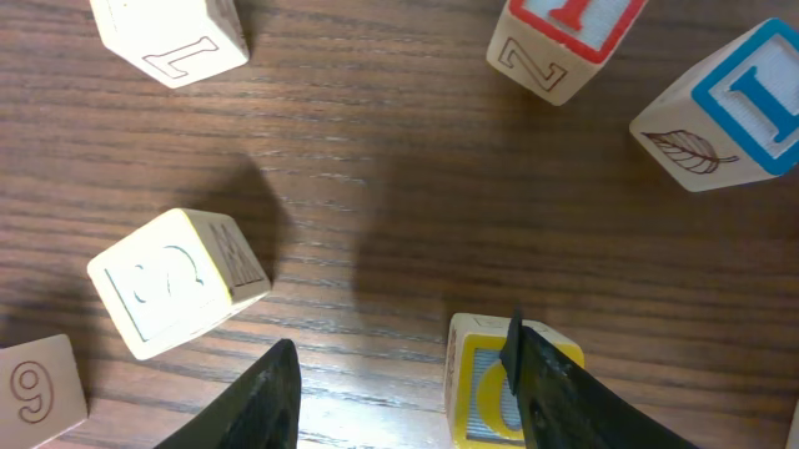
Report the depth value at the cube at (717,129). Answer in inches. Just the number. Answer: 3.9
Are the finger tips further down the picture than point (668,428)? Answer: no
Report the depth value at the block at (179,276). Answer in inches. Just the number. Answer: 4.1
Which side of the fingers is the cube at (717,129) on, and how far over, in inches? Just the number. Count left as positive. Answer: -3.1
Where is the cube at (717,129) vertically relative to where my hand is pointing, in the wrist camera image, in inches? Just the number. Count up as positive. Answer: 2.0
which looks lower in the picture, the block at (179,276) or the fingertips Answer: the fingertips
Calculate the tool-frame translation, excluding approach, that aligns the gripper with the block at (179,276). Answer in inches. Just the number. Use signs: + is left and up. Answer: [2.2, 0.6]
